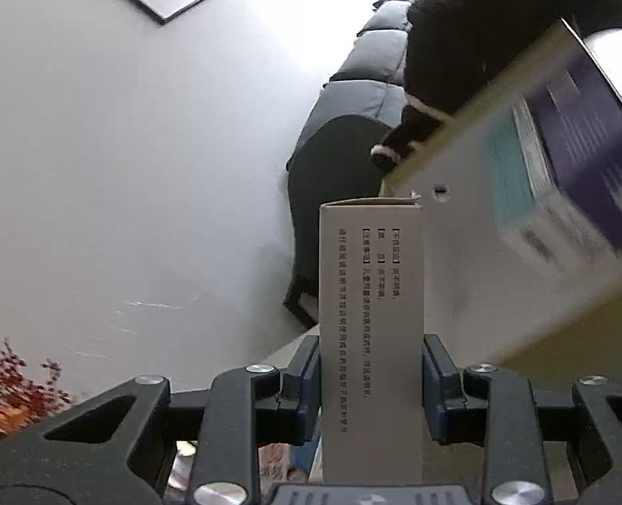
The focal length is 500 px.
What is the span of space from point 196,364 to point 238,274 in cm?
28.1

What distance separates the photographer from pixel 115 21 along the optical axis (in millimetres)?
1465

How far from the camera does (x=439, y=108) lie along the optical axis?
966 millimetres

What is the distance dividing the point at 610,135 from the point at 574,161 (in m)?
0.031

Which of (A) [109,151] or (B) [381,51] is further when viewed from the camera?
(B) [381,51]

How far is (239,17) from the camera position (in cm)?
190.5

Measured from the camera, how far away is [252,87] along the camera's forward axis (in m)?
1.727

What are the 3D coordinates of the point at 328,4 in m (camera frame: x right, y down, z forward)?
(0.067, -1.330, 2.513)

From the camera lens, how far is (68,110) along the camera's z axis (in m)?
1.199

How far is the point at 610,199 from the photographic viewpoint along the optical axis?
30.3cm

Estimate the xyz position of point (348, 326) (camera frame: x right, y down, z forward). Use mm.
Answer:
(9, 18, 122)

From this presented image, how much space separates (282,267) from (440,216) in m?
0.902

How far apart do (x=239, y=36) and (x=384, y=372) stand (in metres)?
1.940

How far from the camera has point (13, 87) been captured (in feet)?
3.672

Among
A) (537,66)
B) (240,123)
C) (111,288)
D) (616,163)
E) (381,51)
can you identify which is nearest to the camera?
(616,163)

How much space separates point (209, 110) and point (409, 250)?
1518 mm

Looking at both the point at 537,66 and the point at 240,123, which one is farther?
the point at 240,123

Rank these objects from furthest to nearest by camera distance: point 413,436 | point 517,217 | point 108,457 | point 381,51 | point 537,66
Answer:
point 381,51 > point 537,66 > point 517,217 > point 413,436 > point 108,457

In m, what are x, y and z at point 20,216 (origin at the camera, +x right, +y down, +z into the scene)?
(-0.645, -0.071, 0.991)

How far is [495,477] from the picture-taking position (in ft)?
0.198

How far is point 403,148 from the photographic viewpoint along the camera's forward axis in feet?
3.308

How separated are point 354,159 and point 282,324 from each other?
45.4 cm
